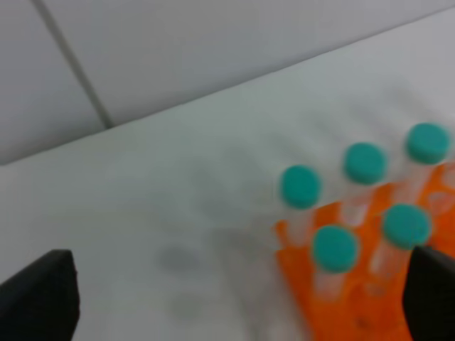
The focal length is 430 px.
In a list sorted by increasing x-coordinate, would an object exactly at the image centre come after or before the teal cap at <335, 245>? -> before
Which way does the teal cap at <335, 245> travel if it's shoved inward, toward the photo's middle, right or left? -> left
